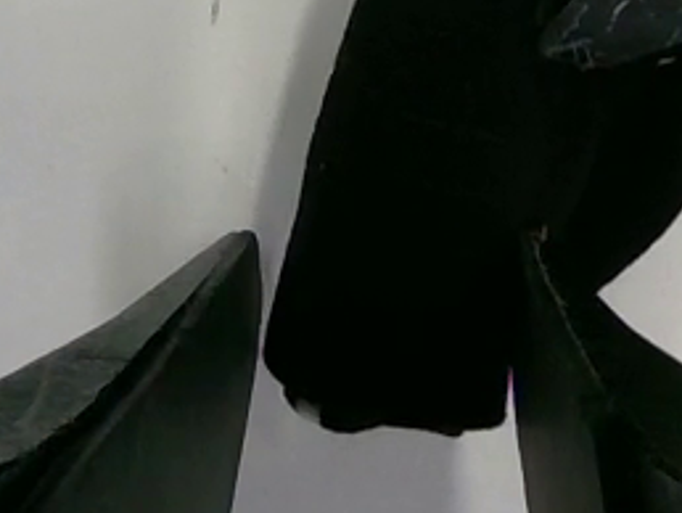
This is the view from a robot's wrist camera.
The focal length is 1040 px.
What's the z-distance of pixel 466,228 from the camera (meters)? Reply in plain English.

The distance between the lens and pixel 466,228 is 0.14 meters.

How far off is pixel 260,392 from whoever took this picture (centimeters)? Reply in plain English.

Pixel 260,392 has a depth from the camera of 17 centimeters.

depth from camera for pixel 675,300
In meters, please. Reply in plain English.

Relative to the camera, pixel 675,300 sits at a depth of 0.17 meters.

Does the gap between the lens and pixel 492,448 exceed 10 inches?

No.

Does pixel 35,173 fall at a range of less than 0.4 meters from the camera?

Yes.

